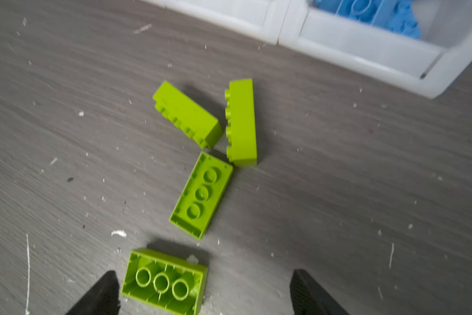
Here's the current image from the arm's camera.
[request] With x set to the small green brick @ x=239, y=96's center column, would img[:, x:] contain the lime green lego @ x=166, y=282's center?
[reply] no
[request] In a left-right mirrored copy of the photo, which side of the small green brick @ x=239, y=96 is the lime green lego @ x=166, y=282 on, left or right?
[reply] right
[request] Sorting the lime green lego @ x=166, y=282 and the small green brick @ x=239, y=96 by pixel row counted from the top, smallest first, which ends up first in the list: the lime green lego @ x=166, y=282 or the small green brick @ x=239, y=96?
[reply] the small green brick
